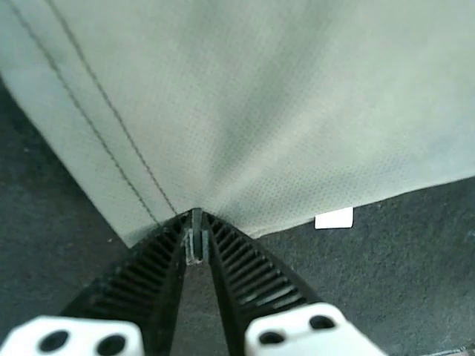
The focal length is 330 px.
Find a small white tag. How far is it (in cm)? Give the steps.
Position in the image: (334, 218)
Endpoints: (315, 219), (353, 217)
Size in pixels = sqrt((353 - 315)**2 + (219 - 217)**2) = 38 px
Actual size ~ 1.8 cm
Depth = focal length * actual size / size in pixels = 330 * 1.8 / 38 = 15.6 cm
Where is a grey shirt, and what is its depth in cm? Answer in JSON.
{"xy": [253, 111], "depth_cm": 14.3}
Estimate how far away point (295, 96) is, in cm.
14.1
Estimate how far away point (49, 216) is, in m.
0.140
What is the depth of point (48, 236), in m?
0.145
